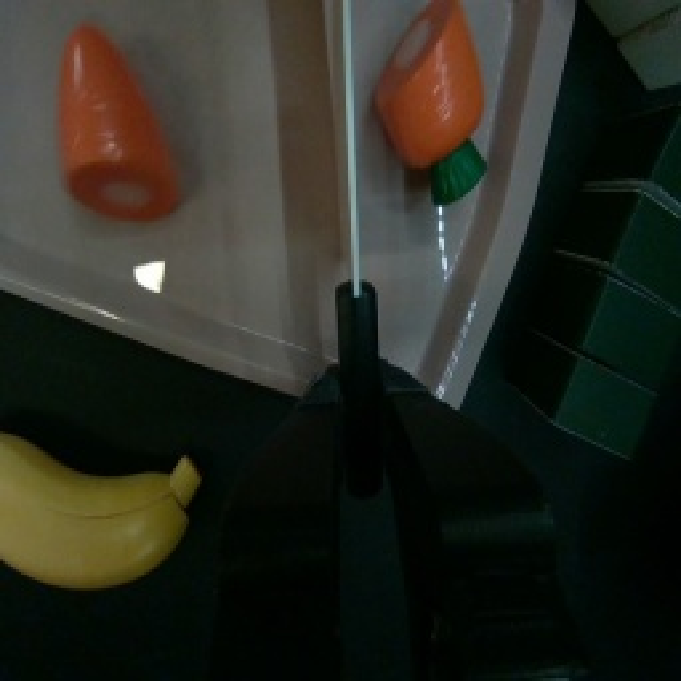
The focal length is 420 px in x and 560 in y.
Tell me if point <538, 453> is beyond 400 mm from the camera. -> Nope
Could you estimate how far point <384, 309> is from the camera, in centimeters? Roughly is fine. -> About 18 cm
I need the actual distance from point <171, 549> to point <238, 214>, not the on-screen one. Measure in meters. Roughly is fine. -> About 0.11 m
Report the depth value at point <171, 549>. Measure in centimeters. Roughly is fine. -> About 18 cm
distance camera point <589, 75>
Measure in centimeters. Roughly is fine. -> About 17 cm
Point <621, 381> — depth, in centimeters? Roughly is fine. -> About 15 cm
